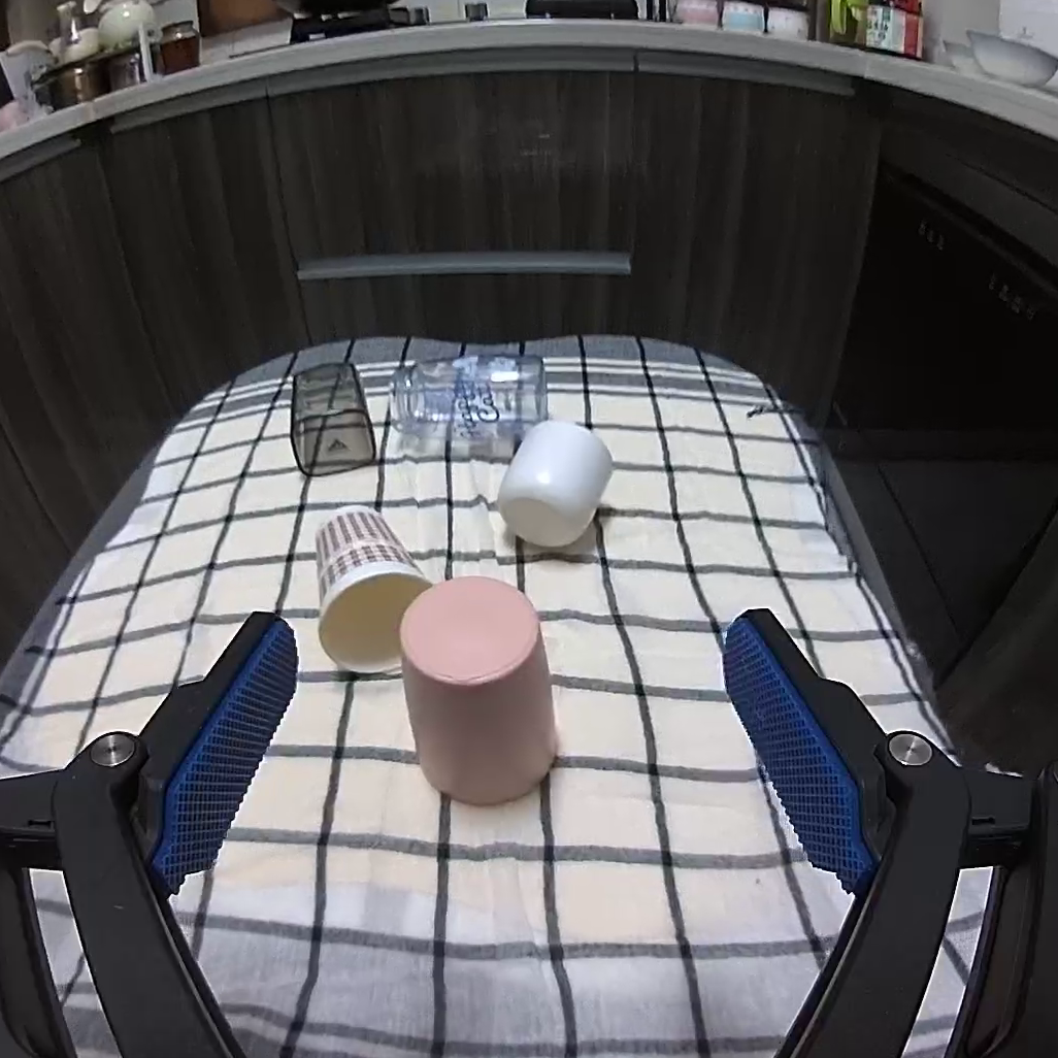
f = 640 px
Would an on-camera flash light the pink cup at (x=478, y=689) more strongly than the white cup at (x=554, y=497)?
Yes
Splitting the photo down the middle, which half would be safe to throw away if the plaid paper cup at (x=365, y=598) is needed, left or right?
Right
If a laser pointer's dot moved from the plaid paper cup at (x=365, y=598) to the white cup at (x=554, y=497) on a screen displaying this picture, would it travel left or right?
Right
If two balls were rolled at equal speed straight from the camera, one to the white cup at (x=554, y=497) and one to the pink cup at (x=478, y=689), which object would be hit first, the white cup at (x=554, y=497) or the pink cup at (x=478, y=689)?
The pink cup
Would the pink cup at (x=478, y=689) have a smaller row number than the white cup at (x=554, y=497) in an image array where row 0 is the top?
No
